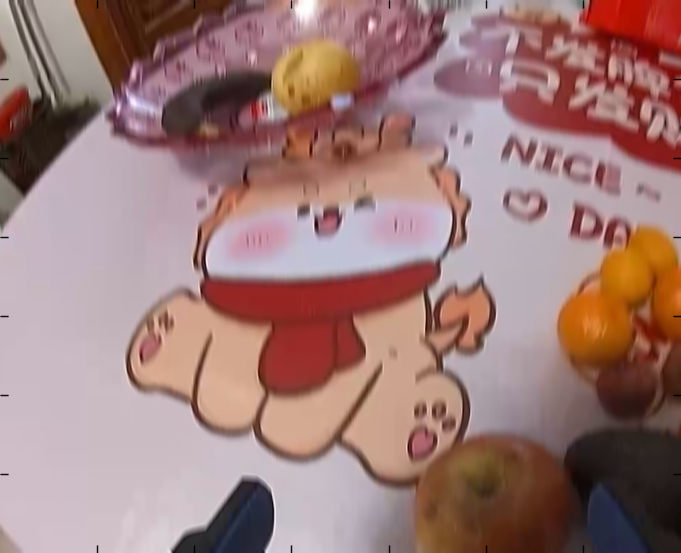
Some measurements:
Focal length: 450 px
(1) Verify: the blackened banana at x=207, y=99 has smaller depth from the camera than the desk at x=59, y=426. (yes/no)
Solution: No.
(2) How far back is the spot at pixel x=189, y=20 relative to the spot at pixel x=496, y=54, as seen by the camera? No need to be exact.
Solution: ~92 centimeters.
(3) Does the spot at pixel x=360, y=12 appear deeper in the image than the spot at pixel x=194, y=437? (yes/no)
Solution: Yes.
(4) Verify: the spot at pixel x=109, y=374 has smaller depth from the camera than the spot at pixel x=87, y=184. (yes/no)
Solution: Yes.
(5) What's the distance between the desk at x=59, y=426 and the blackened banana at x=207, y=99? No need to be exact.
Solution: ~27 centimeters.
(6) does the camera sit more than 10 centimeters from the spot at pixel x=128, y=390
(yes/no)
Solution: Yes.
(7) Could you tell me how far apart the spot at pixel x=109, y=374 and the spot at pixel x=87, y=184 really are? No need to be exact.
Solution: ~22 centimeters.
